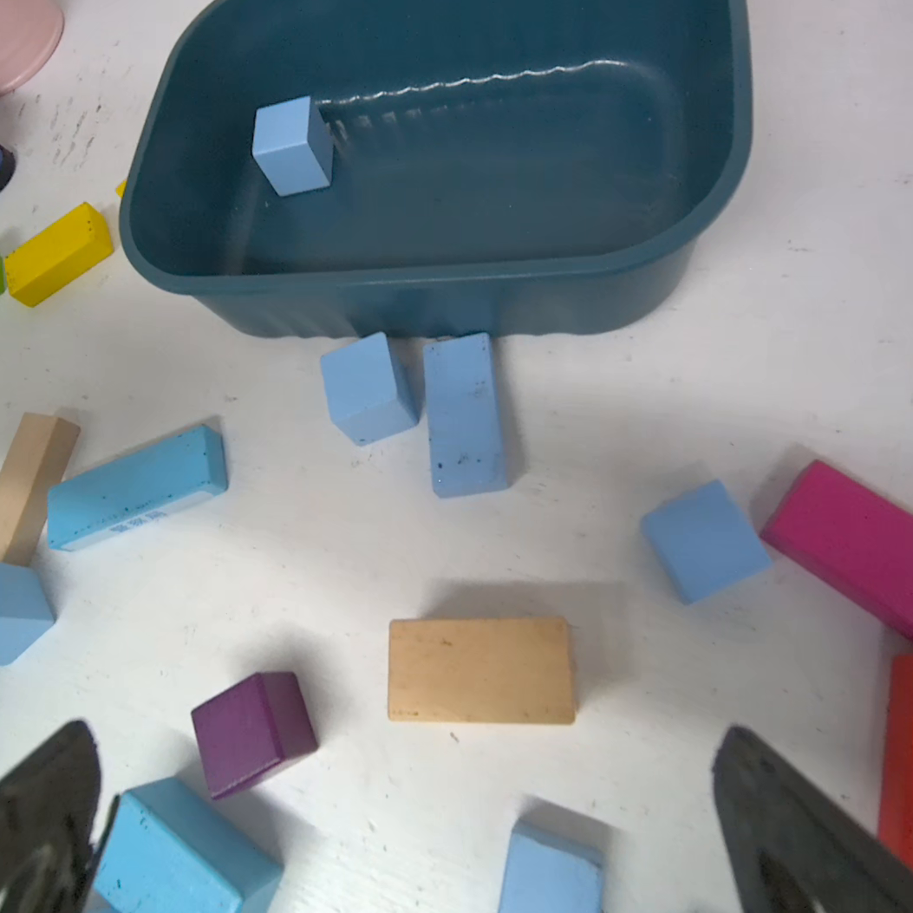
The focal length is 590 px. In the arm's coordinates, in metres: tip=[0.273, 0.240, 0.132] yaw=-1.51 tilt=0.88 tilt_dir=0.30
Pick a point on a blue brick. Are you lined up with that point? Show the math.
Blue brick: at (185, 866)
Going straight down, the gripper lands at: (496, 724)
Offset right in the image ≈ -0.107 m
Offset up in the image ≈ -0.044 m
Image right, in the arm's axes = (cos(yaw), sin(yaw)) = (cos(-1.51), sin(-1.51)) = (0.061, -0.998)
Image up, in the arm's axes = (-sin(yaw), cos(yaw)) = (0.998, 0.061)
Move = offset right × image right + offset up × image up = -0.107 × (0.061, -0.998) + (-0.044) × (0.998, 0.061) = (-0.050, 0.104) m
New position = tip + move = (0.273, 0.240) + (-0.050, 0.104) = (0.223, 0.344) m
Length of the move = √((-0.050)² + 0.104²) = 0.115 m
Lined up (within 0.02 m)? 0.115 ≥ 0.02, so no
